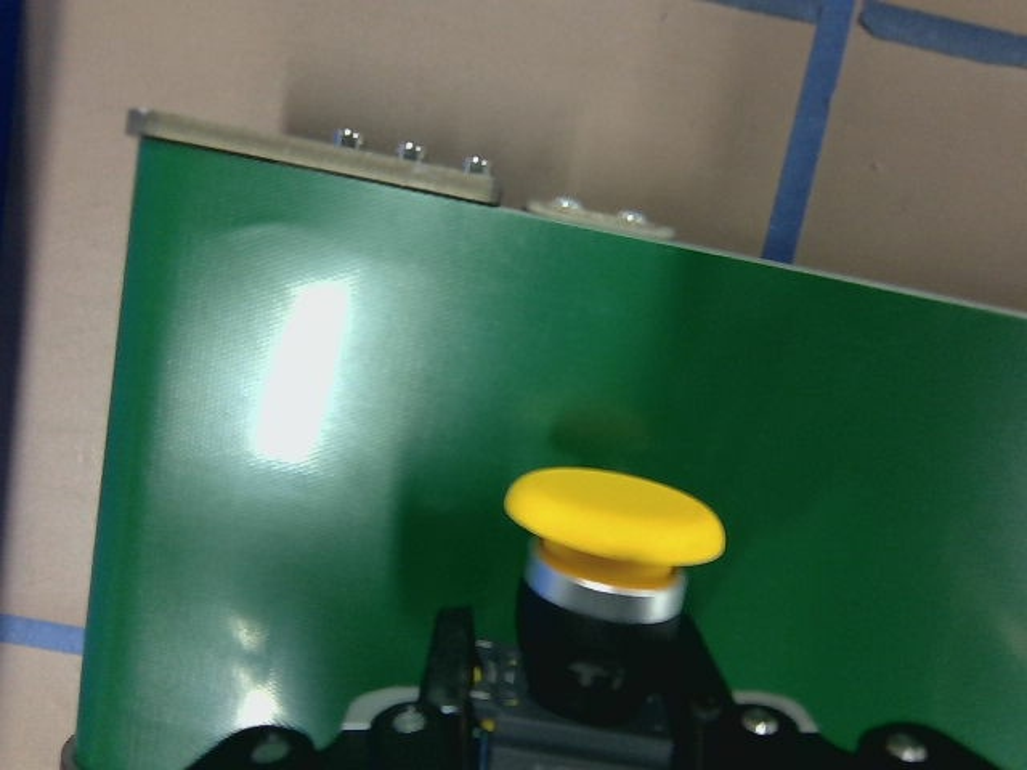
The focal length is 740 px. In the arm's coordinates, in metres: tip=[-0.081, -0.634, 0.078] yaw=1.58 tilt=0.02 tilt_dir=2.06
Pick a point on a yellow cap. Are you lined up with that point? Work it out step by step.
Yellow cap: pixel (615, 517)
Spot straight below the gripper: (575, 654)
Offset right in the image ≈ 0.006 m
Offset up in the image ≈ 0.036 m
Image right, in the arm's axes = (cos(yaw), sin(yaw)) = (cos(1.58), sin(1.58)) = (-0.009, 1.000)
Image up, in the arm's axes = (-sin(yaw), cos(yaw)) = (-1.000, -0.009)
Move = offset right × image right + offset up × image up = 0.006 × (-0.009, 1.000) + 0.036 × (-1.000, -0.009) = (-0.036, 0.006) m
New position = tip + move = (-0.081, -0.634) + (-0.036, 0.006) = (-0.117, -0.628) m
Distance to move = √((-0.036)² + 0.006²) = 0.036 m
Lined up (within 0.02 m)? 0.036 ≥ 0.02, so no
